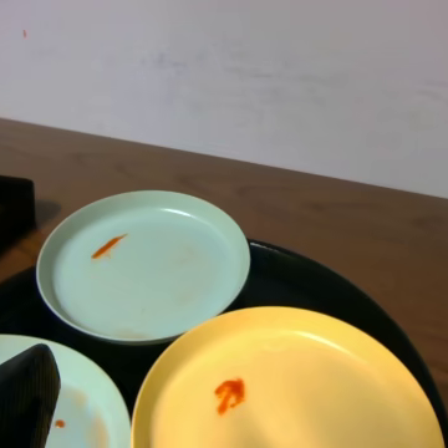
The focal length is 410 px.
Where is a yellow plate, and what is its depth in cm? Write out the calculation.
Location: (334, 396)
Edge pixels: (146, 377), (412, 377)
Apparent size = 412 - 146 = 266 px
Actual size ~ 17.8 cm
Distance = focal length * actual size / apparent size = 410 * 17.8 / 266 = 27.4 cm
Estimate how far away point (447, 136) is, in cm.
53.7
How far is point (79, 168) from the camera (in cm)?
61.1
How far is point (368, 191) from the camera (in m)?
0.58
